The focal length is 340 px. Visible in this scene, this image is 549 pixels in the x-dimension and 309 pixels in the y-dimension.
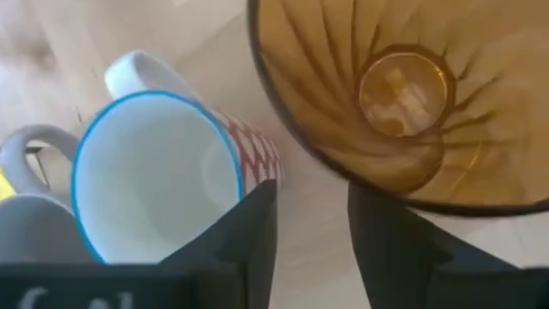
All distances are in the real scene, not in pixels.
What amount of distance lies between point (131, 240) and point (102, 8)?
0.928 ft

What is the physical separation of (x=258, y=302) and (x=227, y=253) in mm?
20

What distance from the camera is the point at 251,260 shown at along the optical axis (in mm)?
67

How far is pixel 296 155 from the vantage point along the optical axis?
0.24m

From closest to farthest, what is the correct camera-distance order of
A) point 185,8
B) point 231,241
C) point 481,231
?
point 231,241
point 481,231
point 185,8

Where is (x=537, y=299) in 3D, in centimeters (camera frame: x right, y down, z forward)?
(2.8, 1.5, 3.5)

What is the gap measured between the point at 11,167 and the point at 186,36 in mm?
172

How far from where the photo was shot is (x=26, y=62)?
36.0cm

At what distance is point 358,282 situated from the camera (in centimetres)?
25.6

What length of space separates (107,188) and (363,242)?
106 mm

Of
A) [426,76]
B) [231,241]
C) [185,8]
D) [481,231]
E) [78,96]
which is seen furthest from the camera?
[78,96]

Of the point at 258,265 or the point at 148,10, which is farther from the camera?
the point at 148,10

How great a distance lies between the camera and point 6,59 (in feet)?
1.21

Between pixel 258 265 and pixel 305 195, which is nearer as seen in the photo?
pixel 258 265

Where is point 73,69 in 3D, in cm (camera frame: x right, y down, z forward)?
(-20.4, -8.6, 34.2)

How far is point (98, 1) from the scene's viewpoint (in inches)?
13.07

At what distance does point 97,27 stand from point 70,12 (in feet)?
0.13

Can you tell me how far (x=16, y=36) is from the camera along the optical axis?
0.36 m

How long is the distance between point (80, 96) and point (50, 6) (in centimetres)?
10.4

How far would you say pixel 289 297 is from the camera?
272 mm

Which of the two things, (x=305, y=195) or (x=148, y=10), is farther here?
(x=148, y=10)

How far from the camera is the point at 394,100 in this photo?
0.709 ft

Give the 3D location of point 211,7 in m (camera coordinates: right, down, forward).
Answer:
(-0.055, -0.130, 0.297)
